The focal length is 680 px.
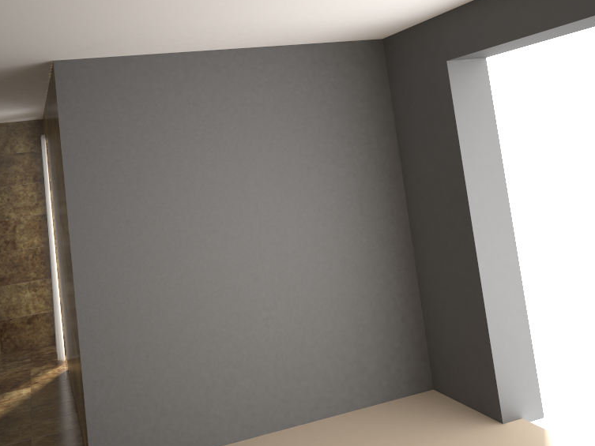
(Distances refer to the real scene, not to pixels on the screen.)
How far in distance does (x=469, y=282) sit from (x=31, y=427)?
3.33m

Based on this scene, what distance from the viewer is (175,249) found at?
442 cm

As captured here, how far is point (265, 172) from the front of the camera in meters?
4.62

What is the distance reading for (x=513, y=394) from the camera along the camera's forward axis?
14.7 feet

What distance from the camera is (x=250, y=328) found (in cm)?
463

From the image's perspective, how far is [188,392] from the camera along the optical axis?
14.8 ft

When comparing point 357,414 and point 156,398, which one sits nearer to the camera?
point 156,398

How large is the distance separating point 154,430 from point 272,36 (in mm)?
2520

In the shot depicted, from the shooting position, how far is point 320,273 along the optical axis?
4795 millimetres

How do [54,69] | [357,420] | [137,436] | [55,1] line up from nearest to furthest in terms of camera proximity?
[55,1]
[54,69]
[137,436]
[357,420]

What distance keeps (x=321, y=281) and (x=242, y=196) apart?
0.80 m

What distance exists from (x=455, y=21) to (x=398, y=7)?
0.47 meters

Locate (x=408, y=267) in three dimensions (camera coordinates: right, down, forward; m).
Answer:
(0.78, 0.30, 5.04)

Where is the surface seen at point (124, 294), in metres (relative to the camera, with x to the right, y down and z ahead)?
(-1.06, 0.43, 4.32)

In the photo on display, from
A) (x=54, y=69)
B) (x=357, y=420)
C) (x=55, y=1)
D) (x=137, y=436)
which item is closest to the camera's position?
(x=55, y=1)

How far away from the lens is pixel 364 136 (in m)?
4.88

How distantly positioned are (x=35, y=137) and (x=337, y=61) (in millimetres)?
4326

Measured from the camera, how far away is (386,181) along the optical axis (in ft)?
16.3

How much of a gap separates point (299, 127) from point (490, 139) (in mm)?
1256

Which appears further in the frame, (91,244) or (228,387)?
(228,387)

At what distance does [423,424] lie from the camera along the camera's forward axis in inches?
180

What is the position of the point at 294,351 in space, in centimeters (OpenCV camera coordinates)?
(-3, 82, 475)

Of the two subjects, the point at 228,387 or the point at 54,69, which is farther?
the point at 228,387
